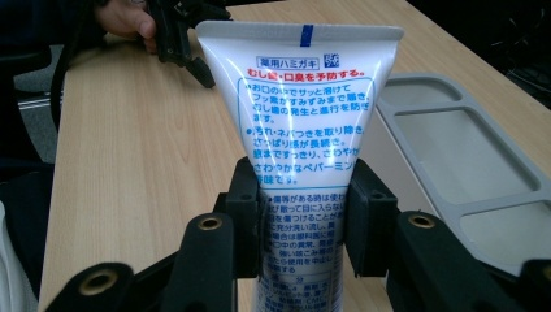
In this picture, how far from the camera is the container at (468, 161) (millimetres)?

I'd say 209 mm.

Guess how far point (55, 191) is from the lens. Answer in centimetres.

26.5 cm, roughly.

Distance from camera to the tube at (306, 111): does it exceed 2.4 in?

Yes.

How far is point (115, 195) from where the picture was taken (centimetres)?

26.6 cm, roughly.

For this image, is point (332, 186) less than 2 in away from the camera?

No.

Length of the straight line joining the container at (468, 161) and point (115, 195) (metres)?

Around 0.303 m, point to point.

